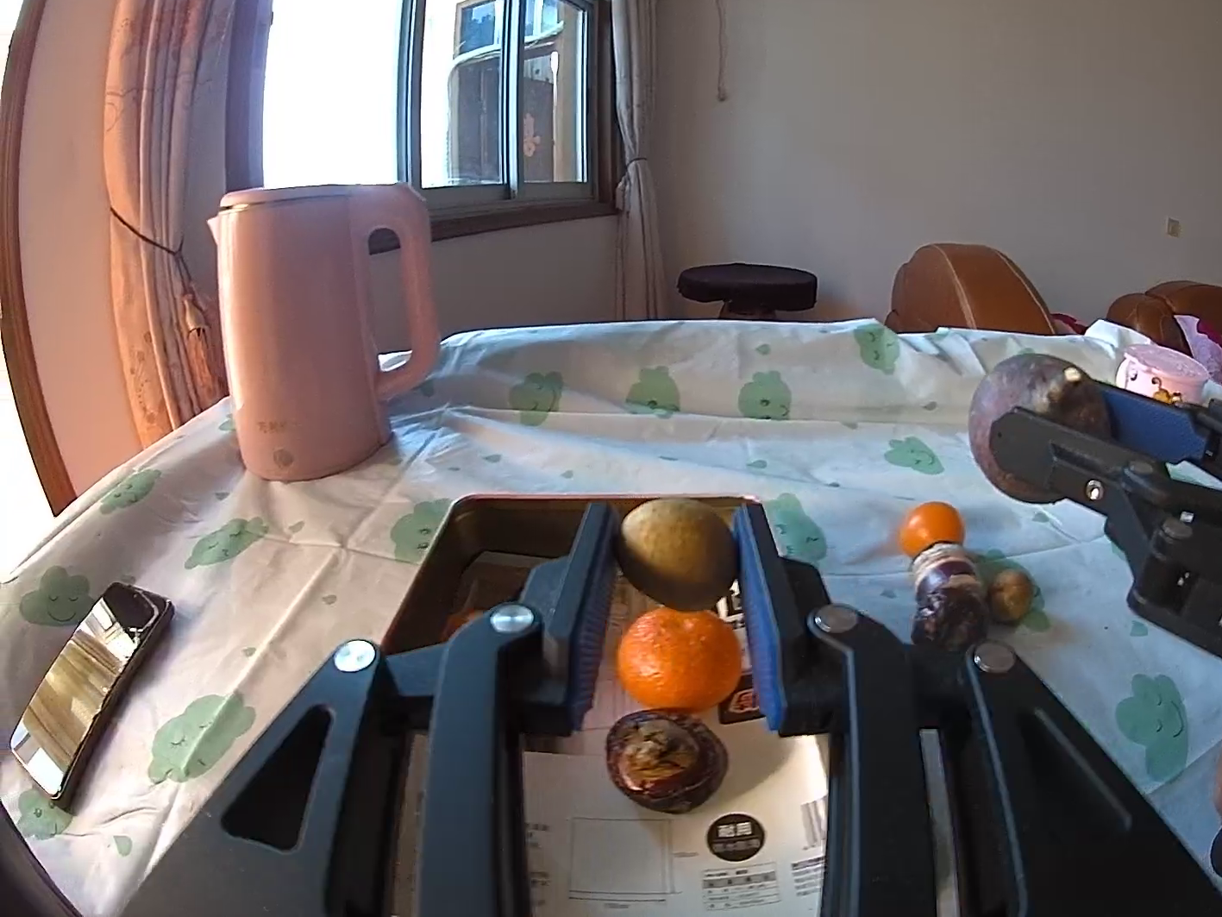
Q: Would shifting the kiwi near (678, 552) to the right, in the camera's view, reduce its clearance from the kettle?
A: no
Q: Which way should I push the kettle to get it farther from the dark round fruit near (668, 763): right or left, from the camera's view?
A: left
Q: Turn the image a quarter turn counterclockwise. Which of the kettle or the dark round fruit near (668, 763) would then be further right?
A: the dark round fruit
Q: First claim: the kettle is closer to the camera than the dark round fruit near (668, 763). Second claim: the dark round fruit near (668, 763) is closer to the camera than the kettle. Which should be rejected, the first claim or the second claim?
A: the first claim
